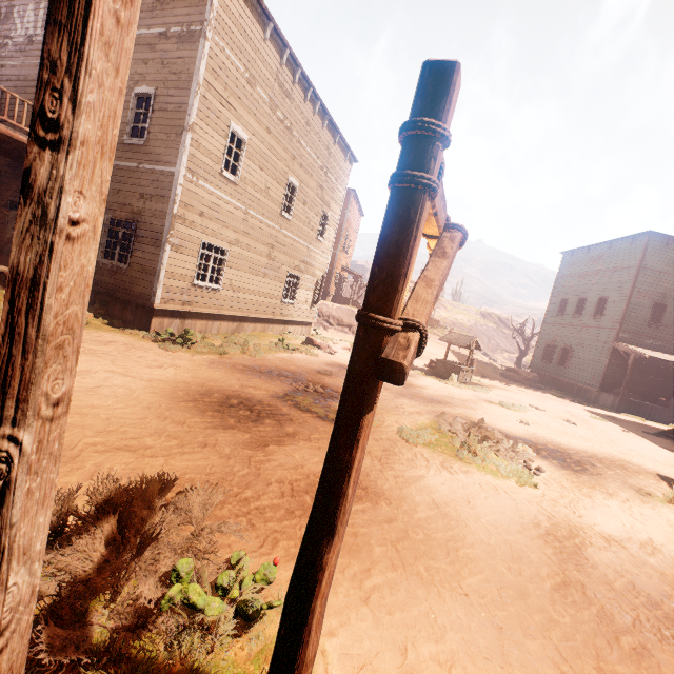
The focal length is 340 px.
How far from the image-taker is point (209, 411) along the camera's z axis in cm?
581

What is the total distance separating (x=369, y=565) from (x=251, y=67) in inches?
563

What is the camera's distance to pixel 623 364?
70.0ft

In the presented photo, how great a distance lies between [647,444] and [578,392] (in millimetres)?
12719

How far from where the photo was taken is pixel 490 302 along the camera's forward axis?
260 ft

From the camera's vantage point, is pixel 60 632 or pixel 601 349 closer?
pixel 60 632

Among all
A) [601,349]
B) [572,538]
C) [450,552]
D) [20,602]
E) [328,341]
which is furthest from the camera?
[601,349]

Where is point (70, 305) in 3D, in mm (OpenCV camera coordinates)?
(-836, -97, 1056)

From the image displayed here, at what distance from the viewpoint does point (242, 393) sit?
7180 mm

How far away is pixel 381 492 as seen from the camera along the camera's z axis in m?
4.53

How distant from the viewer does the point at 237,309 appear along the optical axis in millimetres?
14031

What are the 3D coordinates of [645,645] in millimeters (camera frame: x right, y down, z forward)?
(2746, 2746, 3004)

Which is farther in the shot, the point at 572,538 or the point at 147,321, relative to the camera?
the point at 147,321

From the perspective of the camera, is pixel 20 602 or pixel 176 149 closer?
pixel 20 602

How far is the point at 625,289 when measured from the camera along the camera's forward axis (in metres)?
21.4

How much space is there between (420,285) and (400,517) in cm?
329

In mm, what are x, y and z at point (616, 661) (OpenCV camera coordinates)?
(2295, 2666, 2766)

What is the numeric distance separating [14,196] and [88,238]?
669 inches

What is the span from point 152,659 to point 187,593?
0.32 m

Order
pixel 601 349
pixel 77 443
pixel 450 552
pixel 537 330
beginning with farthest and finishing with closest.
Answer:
pixel 537 330 > pixel 601 349 > pixel 77 443 > pixel 450 552

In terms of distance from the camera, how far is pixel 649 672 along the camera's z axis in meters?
2.72

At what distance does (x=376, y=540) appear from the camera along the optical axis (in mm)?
3539

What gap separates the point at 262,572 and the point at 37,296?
8.03ft
